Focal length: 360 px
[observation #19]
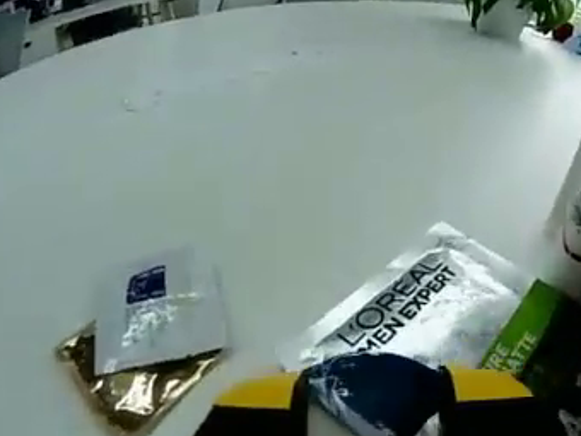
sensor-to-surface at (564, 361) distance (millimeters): 114
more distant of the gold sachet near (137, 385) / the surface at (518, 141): surface at (518, 141)
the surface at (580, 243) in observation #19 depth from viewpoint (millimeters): 119
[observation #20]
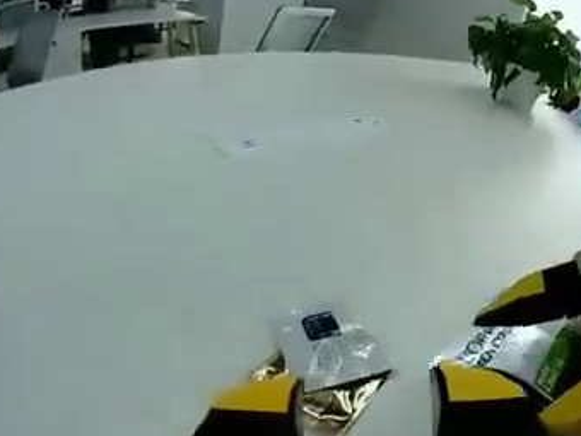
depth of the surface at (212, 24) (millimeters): 2469
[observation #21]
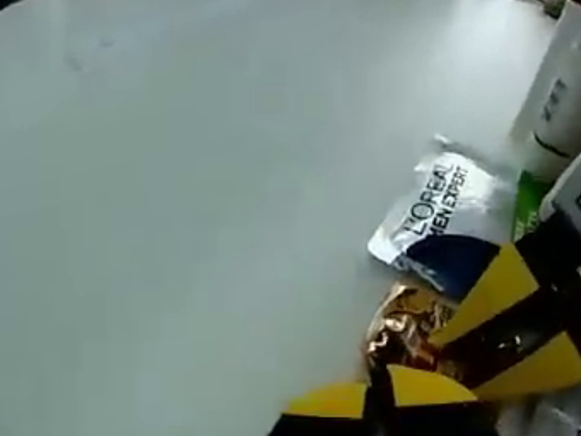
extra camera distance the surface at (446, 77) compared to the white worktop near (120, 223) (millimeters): 125
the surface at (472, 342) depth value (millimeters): 120
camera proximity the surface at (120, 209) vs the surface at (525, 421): surface at (525, 421)
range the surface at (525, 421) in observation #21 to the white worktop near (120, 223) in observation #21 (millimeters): 201
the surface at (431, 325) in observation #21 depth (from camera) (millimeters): 133
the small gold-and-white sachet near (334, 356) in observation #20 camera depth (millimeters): 208
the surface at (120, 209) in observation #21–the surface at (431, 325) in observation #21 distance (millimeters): 156
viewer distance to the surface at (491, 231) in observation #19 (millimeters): 186
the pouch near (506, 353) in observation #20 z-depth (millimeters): 202
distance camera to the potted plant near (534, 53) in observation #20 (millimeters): 699
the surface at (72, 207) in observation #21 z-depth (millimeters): 170
